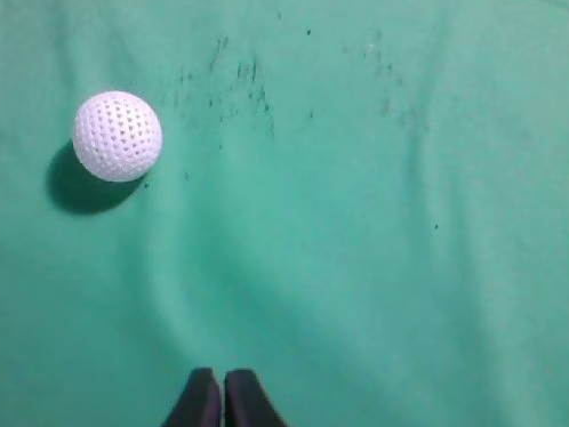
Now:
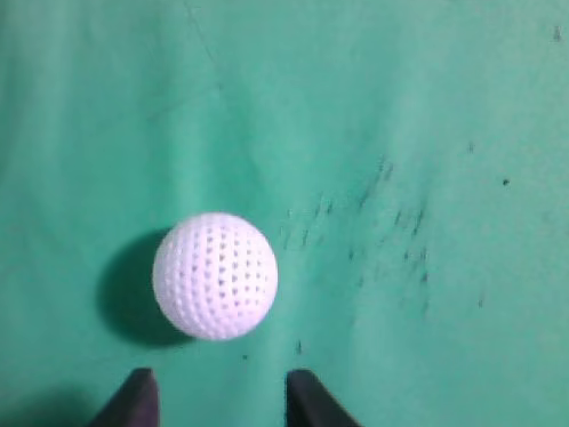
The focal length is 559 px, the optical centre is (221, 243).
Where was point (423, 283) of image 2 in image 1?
[266, 111]
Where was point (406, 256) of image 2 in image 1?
[250, 95]
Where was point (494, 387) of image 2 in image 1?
[334, 172]
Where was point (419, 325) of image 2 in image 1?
[270, 141]
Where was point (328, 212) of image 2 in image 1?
[190, 78]
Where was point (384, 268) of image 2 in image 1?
[236, 107]
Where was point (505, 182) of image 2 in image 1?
[308, 32]
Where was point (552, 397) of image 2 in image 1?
[380, 171]
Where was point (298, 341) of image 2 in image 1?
[185, 172]
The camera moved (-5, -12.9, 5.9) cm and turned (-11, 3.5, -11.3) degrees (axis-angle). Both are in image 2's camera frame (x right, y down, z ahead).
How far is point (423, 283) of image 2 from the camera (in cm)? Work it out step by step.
Match in image 1: (266, 111)
Lens distortion: small
Corrected for the turn = (266, 111) rotated by (11, -3.5, 11.3) degrees = (271, 1)
Parallax in y = 1 - 283 = -282 px
Pixels from centre = 1 - 243 = -242 px
Depth = (focal length * move down - pixels from centre * move ahead) / parallax = (559 * (-12.9) - (-242) * 5.9) / (-282) = (-7211.1 - (-1427.8)) / (-282) = -5783.3 / (-282) = 20.5 cm
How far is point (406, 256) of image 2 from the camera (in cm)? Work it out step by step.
Match in image 1: (250, 95)
Lens distortion: small
Corrected for the turn = (250, 95) rotated by (11, -3.5, 11.3) degrees = (258, -20)
Parallax in y = -20 - 256 = -276 px
Pixels from centre = -20 - 243 = -263 px
Depth = (focal length * move down - pixels from centre * move ahead) / parallax = (559 * (-12.9) - (-263) * 5.9) / (-276) = (-7211.1 - (-1551.7)) / (-276) = -5659.4 / (-276) = 20.5 cm
